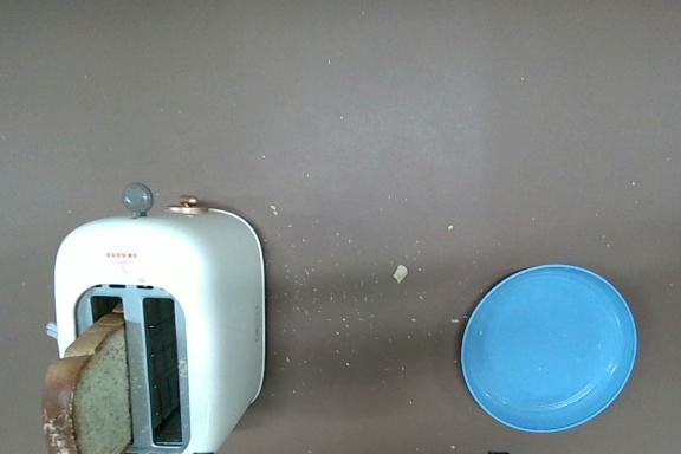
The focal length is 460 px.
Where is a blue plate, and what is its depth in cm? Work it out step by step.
Position in the image: (550, 337)
Endpoints: (486, 411), (612, 285)
Span in pixels = √((612 − 486)² + (411 − 285)²) = 178 px
Actual span ≈ 19.9 cm
Depth = focal length × actual span / span in pixels = 460 × 19.9 / 178 = 51.4 cm
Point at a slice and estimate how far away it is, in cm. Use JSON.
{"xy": [85, 396], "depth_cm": 31.7}
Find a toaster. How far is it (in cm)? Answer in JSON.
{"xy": [182, 266], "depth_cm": 35.6}
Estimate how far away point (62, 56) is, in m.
0.472
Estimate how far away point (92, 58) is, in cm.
47.2
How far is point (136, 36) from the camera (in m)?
0.468
